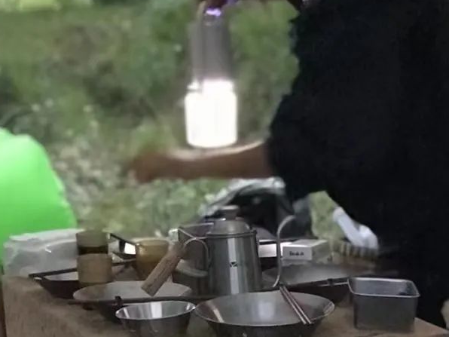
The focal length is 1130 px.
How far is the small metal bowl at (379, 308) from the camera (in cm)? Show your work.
Opposite edges: (350, 296), (419, 296)
Actual size ≈ 11.3 cm
Apparent size = 419 - 350 = 69 px
Distance from the camera = focal length × actual size / apparent size = 1130 × 11.3 / 69 = 185.1 cm
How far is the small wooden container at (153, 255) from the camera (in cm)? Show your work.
Opposite edges: (144, 237), (144, 279)
Actual size ≈ 8.2 cm
Apparent size = 279 - 237 = 42 px
Distance from the camera = focal length × actual size / apparent size = 1130 × 8.2 / 42 = 220.6 cm
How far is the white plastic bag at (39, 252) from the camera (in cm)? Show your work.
Opposite edges: (1, 258), (76, 247)
Actual size ≈ 16.2 cm
Apparent size = √((76 - 1)² + (258 - 247)²) = 76 px
Distance from the camera = focal length × actual size / apparent size = 1130 × 16.2 / 76 = 240.9 cm
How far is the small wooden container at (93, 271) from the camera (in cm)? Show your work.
Opposite edges: (76, 269), (113, 269)
Actual size ≈ 6.6 cm
Apparent size = 113 - 76 = 37 px
Distance from the camera = focal length × actual size / apparent size = 1130 × 6.6 / 37 = 201.6 cm
